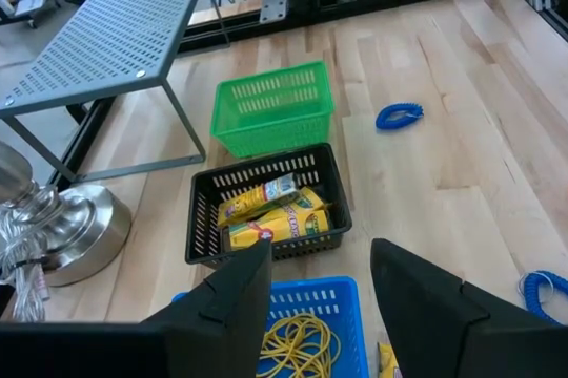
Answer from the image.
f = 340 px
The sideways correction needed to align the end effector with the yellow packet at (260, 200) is 45 millimeters to the left.
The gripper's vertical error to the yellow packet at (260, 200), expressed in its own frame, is 75 millimeters down.
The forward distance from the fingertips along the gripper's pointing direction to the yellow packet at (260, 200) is 238 millimeters.
